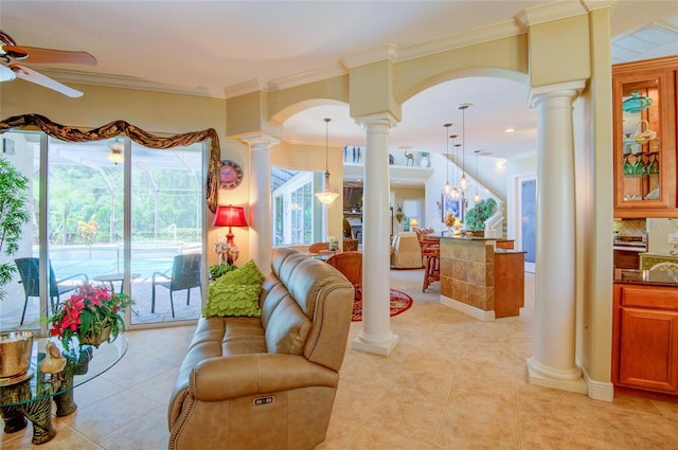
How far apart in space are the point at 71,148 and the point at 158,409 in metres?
3.36

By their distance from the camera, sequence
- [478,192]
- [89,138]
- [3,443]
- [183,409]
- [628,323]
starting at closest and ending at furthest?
[183,409]
[3,443]
[628,323]
[89,138]
[478,192]

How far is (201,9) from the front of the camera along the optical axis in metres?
2.52

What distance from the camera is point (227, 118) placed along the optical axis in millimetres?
4223

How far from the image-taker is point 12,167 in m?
3.48

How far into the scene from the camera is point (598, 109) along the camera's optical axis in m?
2.31

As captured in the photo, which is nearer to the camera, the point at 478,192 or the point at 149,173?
the point at 149,173

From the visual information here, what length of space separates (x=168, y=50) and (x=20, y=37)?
4.29 ft

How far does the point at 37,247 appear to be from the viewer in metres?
3.65

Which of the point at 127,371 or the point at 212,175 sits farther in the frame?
the point at 212,175

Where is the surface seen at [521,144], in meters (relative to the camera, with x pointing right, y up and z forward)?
(4.07, 1.79, 7.01)

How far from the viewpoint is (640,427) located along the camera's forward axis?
199 cm

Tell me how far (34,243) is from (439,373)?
15.2 ft

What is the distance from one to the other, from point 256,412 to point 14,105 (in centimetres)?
440

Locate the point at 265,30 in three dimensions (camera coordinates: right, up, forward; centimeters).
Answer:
(-66, 174, 280)

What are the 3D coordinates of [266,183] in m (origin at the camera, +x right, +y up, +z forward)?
(-0.98, 0.56, 4.26)

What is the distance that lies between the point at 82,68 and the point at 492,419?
517 centimetres

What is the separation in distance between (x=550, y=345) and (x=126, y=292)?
15.0ft

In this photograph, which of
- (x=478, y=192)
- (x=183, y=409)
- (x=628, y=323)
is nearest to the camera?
(x=183, y=409)

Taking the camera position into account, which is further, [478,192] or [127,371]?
[478,192]

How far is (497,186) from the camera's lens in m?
9.88

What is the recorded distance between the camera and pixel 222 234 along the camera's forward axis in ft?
13.9

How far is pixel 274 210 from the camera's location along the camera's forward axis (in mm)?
7203
